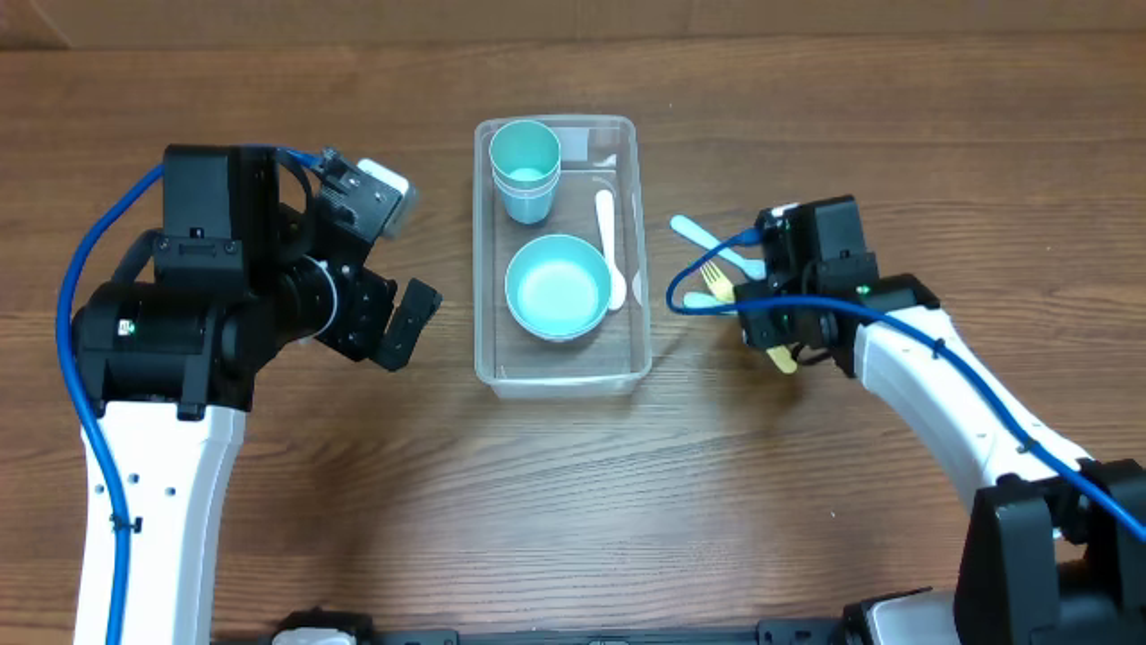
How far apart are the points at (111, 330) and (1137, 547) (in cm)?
53.8
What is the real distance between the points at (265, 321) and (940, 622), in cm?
48.3
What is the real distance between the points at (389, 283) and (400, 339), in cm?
4.6
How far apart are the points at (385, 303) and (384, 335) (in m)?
0.036
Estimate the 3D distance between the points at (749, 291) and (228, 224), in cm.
49.7
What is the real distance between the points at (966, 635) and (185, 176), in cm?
51.8
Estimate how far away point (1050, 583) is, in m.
0.431
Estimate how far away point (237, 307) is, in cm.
41.9
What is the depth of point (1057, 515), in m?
0.464
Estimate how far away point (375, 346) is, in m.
0.579
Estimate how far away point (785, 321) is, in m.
0.761
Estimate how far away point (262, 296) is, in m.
0.451
